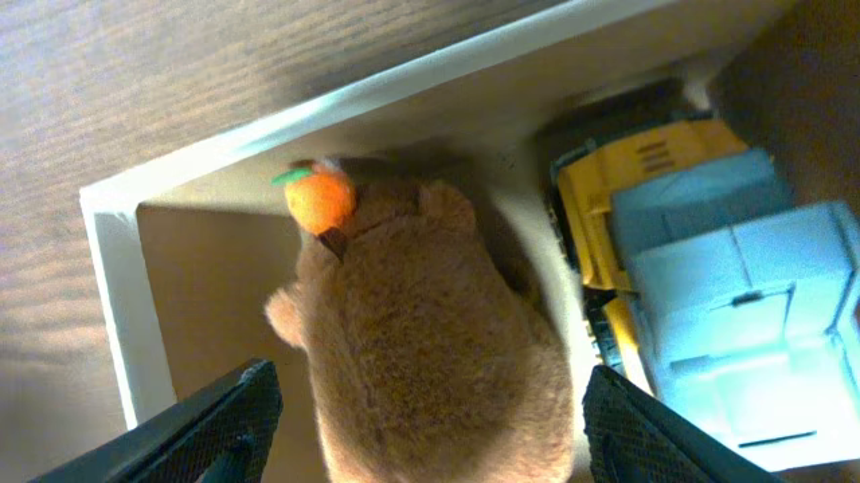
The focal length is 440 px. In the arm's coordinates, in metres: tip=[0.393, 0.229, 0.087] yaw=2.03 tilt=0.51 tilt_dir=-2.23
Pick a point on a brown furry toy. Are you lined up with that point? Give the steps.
Brown furry toy: at (437, 356)
Where the gripper would land: (432, 390)
Error right in the image ≈ 0.000 m
Error up in the image ≈ 0.008 m
Image right, in the arm's axes = (cos(yaw), sin(yaw)) = (cos(2.03), sin(2.03)) = (-0.443, 0.896)
Image up, in the arm's axes = (-sin(yaw), cos(yaw)) = (-0.896, -0.443)
Move = error right × image right + error up × image up = 0.000 × (-0.443, 0.896) + 0.008 × (-0.896, -0.443) = (-0.007, -0.004) m
New position = tip + move = (0.393, 0.229) + (-0.007, -0.004) = (0.386, 0.225) m
Length of the move = √((-0.007)² + (-0.004)²) = 0.008 m
Lined up (within 0.02 m)? 0.008 < 0.02, so yes
